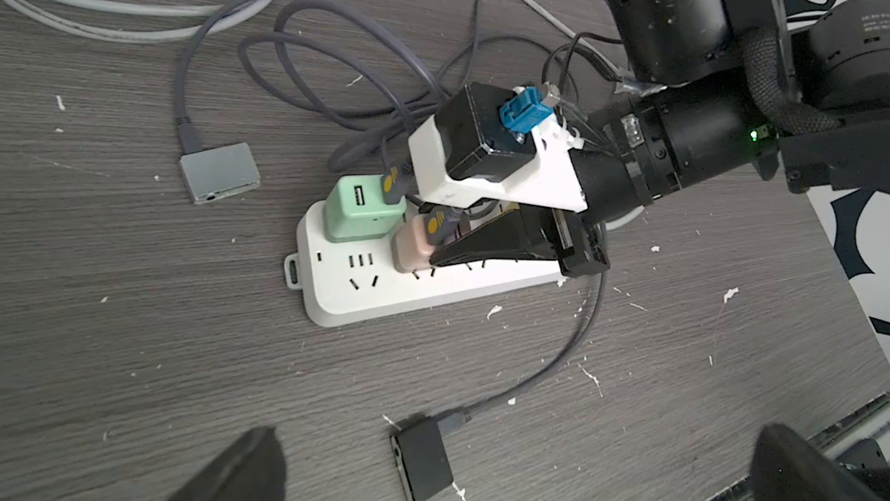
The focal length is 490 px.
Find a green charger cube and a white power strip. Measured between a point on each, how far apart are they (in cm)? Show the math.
Green charger cube: pixel (361, 216), depth: about 29.7 cm
White power strip: pixel (347, 277), depth: about 31.5 cm
Offset in the image plane: about 4.1 cm
Depth offset = 31.5 - 29.7 = 1.8 cm
Distance = sqrt(offset in the image plane^2 + depth offset^2) = sqrt(4.1^2 + 1.8^2) = 4.5 cm
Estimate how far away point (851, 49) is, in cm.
20.8
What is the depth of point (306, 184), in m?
0.35
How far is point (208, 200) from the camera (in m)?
0.31
